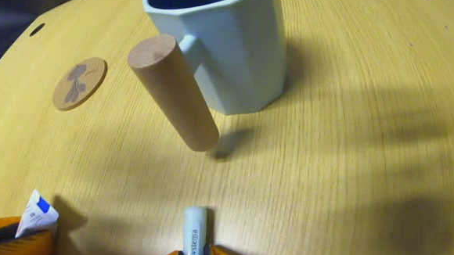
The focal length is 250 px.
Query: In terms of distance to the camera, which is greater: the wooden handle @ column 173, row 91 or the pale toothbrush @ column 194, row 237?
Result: the pale toothbrush
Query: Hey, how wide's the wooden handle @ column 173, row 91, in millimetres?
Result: 20mm
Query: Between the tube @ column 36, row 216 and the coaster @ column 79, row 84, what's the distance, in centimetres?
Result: 17.8cm
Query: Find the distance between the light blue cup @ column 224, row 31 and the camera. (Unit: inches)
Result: 4.2in
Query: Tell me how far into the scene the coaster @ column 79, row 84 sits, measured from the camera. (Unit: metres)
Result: 0.267m
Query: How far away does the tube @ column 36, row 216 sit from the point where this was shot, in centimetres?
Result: 17.3cm
